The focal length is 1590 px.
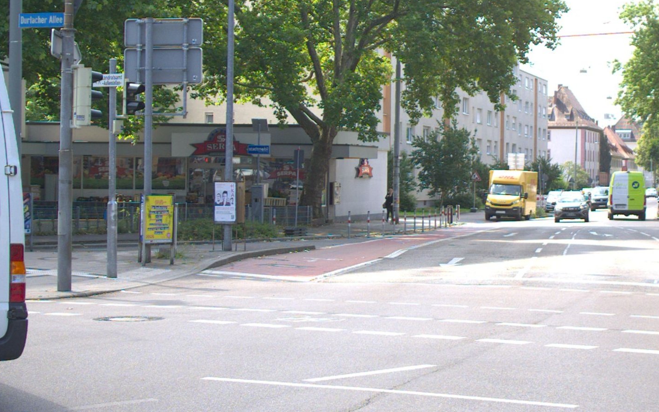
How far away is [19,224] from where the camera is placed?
9824 mm

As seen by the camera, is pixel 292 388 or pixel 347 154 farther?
pixel 347 154

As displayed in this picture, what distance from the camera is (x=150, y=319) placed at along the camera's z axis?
57.4ft

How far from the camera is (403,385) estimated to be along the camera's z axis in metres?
11.6

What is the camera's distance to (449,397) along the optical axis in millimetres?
11070

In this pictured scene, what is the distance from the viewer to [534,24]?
59803 millimetres

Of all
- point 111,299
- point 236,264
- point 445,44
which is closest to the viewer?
point 111,299

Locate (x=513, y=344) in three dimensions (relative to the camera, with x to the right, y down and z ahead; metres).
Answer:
(1.73, 1.29, 14.93)

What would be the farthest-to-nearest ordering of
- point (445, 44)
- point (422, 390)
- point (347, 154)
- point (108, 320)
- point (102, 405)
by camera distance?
point (347, 154) → point (445, 44) → point (108, 320) → point (422, 390) → point (102, 405)

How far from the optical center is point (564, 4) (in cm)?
6079

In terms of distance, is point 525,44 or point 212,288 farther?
point 525,44

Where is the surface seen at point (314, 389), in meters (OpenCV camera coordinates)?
(-0.11, 1.33, 11.60)

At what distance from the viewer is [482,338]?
50.9 ft

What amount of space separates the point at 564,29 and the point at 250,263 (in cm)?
3320

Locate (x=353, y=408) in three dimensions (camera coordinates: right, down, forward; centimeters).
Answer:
(16, 133, 1052)

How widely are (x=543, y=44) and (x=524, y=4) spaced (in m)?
4.22

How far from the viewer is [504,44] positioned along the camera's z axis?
59.1 metres

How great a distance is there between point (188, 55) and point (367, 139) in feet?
135

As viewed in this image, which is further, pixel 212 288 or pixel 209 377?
pixel 212 288

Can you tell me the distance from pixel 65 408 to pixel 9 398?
378mm

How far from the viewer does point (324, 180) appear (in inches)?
2605

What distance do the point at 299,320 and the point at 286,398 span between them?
6429 mm

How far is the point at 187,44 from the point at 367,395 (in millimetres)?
18349
